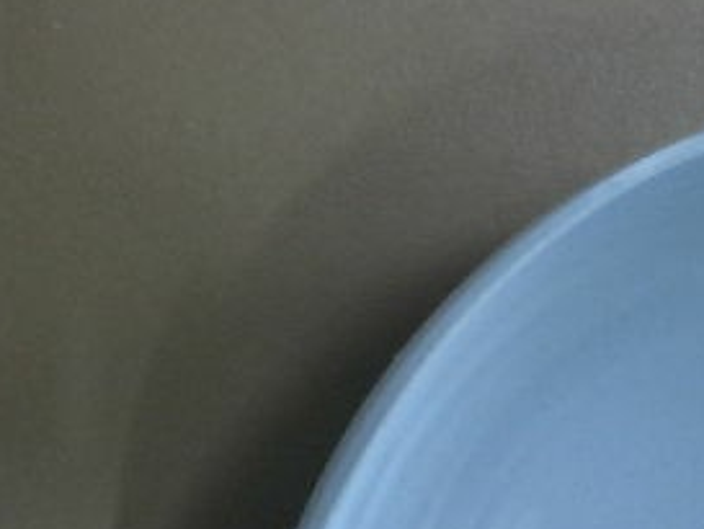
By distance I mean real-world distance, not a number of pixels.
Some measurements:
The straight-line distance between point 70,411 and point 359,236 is 5 cm.
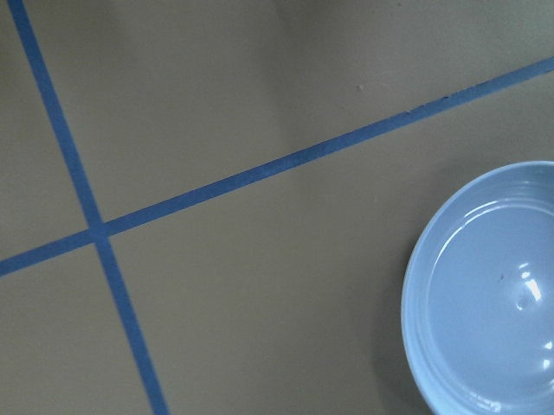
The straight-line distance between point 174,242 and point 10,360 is 13 cm.
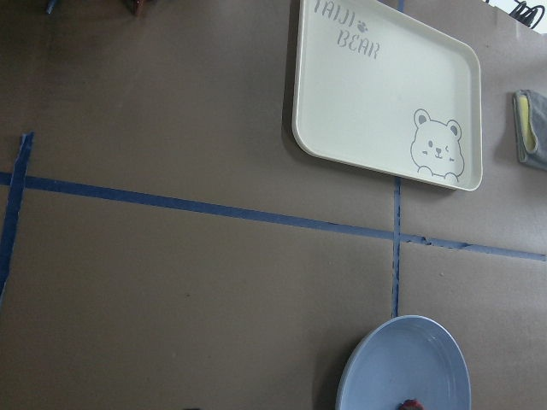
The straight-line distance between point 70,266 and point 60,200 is 5 cm.
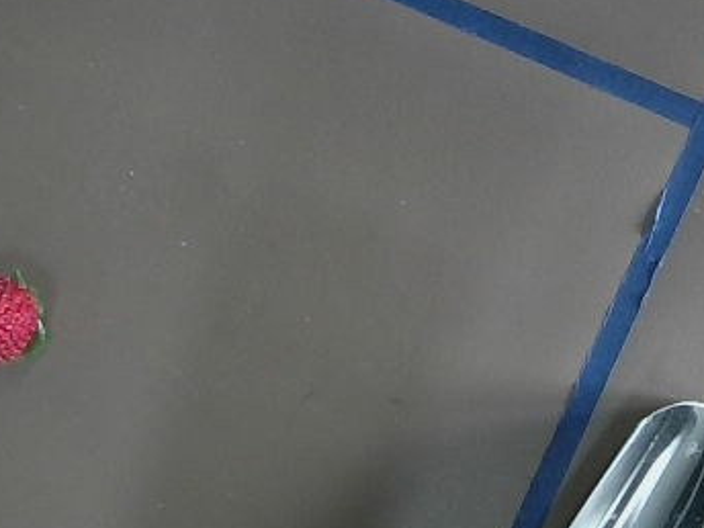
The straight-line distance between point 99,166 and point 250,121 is 6 cm.
